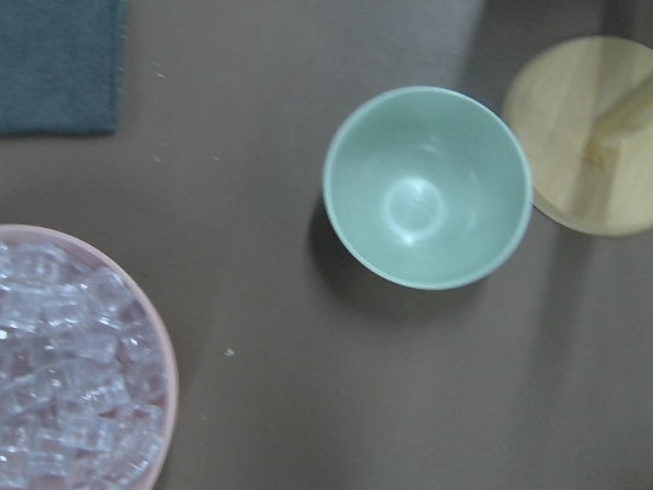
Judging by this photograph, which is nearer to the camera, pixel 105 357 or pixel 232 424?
pixel 105 357

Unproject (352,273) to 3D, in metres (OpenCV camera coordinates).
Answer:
(0.019, 0.021, 0.418)

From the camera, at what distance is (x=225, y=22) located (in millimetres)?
449

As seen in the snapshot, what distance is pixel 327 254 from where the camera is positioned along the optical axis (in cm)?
42.0

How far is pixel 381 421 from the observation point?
0.40m

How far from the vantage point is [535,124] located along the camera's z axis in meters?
0.42

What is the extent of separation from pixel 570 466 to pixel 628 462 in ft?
0.13

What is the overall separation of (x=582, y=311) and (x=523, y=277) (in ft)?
0.16

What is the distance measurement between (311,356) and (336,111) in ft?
0.61

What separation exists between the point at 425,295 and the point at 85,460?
25.3cm

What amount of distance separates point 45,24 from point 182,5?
10.9 centimetres

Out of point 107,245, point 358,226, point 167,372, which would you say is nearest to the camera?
point 167,372

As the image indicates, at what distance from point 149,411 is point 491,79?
13.51 inches

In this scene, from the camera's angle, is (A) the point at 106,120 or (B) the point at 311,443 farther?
(A) the point at 106,120

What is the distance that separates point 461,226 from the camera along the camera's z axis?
405mm

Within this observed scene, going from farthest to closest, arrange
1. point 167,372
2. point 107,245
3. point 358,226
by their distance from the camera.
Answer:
1. point 107,245
2. point 358,226
3. point 167,372

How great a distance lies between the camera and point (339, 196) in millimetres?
386

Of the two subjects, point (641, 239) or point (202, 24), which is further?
point (202, 24)

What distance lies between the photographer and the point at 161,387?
34.7 centimetres

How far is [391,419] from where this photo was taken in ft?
1.32

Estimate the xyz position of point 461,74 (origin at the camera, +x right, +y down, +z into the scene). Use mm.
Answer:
(104, -132, 439)

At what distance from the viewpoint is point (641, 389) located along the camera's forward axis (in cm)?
40.2

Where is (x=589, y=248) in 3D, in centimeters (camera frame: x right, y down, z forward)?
(19.2, 0.2, 41.8)
